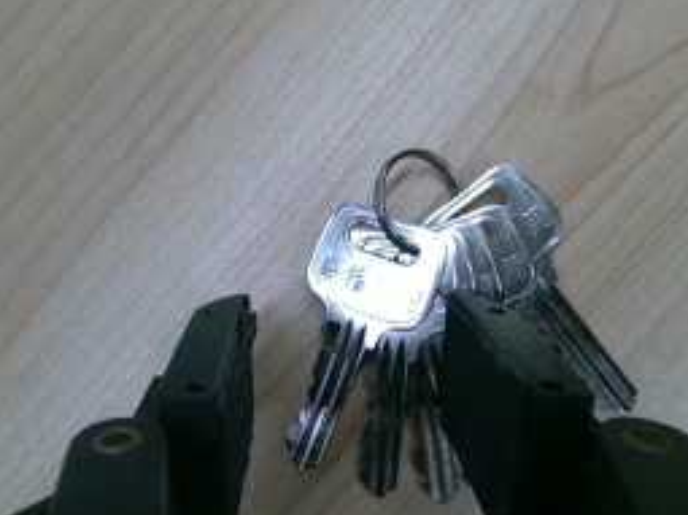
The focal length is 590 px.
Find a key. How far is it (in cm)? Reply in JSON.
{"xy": [379, 289], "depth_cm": 11.4}
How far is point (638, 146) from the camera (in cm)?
11.3
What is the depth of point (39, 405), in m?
0.121
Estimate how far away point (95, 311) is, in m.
0.120
